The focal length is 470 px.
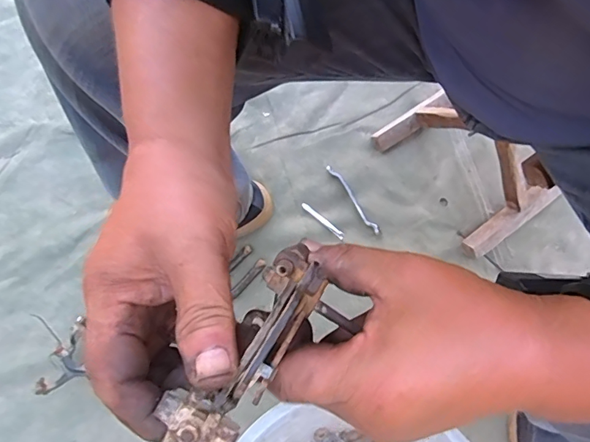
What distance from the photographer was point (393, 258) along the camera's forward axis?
0.223 metres

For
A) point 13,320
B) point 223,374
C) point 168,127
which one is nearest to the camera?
point 223,374

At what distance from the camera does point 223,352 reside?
19.1cm

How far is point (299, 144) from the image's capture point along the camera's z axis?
0.789 meters

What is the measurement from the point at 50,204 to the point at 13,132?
137mm

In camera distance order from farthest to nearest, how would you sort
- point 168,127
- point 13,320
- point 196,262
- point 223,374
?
point 13,320 > point 168,127 > point 196,262 > point 223,374

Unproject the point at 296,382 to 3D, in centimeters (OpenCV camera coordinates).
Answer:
(0.1, 6.7, 19.3)

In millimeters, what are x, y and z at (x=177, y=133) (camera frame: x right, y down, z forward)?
(-55, -42, 226)

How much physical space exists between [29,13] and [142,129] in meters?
0.160

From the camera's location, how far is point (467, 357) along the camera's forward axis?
0.643ft

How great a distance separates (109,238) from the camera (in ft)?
0.718

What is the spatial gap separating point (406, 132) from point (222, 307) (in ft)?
2.106

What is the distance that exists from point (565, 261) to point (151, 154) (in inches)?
27.70

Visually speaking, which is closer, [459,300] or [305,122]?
[459,300]

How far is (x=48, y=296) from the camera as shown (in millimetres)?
721

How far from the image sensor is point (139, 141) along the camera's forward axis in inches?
9.09

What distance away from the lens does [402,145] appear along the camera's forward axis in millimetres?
776

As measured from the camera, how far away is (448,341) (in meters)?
0.197

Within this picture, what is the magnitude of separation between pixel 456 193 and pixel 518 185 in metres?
0.097

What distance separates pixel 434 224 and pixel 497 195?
0.417ft

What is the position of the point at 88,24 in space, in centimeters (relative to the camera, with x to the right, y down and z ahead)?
(-13.6, -13.0, 31.7)

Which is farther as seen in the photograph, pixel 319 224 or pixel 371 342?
pixel 319 224

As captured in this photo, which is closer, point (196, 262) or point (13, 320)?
point (196, 262)
